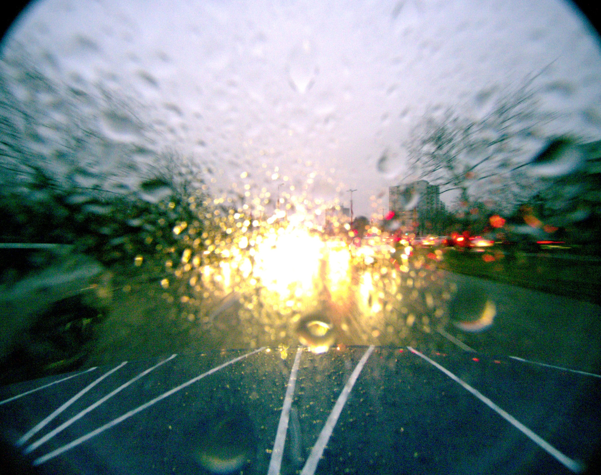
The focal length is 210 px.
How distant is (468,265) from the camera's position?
10776mm

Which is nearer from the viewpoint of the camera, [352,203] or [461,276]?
[461,276]

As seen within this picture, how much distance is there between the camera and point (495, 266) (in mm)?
10774

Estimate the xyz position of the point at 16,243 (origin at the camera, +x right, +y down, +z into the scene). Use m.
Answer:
(-13.36, 0.17, 9.89)

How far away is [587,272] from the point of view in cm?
821

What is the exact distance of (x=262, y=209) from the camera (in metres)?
63.4

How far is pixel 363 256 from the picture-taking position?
40.1 feet

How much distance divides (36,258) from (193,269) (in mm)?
10506

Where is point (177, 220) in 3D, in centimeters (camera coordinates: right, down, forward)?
(-1491, -226, 2532)

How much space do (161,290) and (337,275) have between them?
262 inches

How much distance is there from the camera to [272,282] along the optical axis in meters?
7.98

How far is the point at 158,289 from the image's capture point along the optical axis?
749 centimetres

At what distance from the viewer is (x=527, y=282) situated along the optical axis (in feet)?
21.6

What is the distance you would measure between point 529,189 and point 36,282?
4398cm

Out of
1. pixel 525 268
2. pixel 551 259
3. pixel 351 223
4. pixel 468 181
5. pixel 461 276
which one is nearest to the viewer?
pixel 461 276

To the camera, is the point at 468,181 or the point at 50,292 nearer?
the point at 50,292

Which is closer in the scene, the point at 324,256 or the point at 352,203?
the point at 324,256

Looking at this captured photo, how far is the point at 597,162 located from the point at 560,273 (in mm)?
57260

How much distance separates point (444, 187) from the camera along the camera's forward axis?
16.4 m

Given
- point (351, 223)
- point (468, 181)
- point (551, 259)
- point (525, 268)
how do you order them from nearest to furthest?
point (525, 268) → point (551, 259) → point (468, 181) → point (351, 223)

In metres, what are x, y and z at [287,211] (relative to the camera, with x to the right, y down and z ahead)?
(-4.50, -8.92, 66.23)

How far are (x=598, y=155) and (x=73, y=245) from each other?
73.5 meters

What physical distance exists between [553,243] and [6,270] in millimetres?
29173
